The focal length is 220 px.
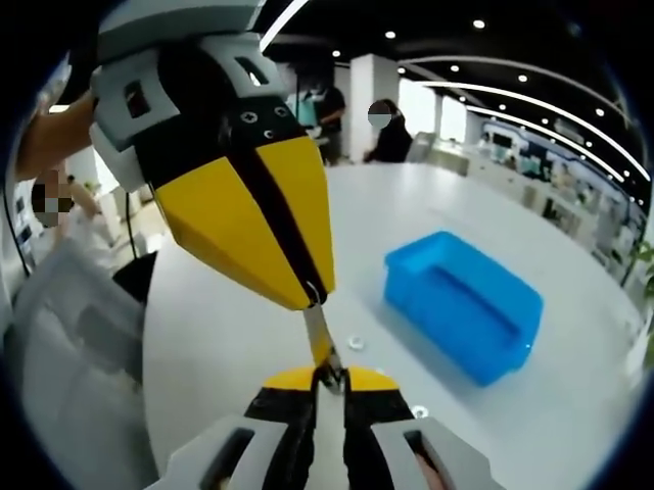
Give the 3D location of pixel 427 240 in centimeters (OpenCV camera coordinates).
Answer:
(12.4, -2.4, 25.5)

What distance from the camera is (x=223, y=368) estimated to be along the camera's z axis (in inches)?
6.66

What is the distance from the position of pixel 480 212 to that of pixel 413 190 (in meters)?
0.216

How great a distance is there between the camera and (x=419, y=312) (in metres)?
0.202

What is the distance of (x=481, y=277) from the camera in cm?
22.9

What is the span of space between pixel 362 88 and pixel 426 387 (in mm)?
3654

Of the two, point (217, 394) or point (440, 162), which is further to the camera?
point (440, 162)

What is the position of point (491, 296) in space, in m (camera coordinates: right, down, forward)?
(0.206, 0.047, 0.219)

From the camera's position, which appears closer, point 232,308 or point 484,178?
point 232,308

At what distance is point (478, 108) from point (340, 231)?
5.235 metres

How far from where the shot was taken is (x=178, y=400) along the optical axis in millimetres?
131

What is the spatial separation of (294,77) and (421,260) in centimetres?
208.4

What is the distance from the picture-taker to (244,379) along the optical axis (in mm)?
163

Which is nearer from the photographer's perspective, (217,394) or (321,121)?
(217,394)

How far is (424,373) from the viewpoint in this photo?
168 millimetres

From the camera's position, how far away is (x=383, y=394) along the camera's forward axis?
76 mm

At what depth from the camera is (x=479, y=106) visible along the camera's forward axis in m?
2.929

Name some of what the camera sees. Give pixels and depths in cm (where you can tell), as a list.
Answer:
- blue container (439, 322): 18.1 cm
- thin tweezers (319, 342)
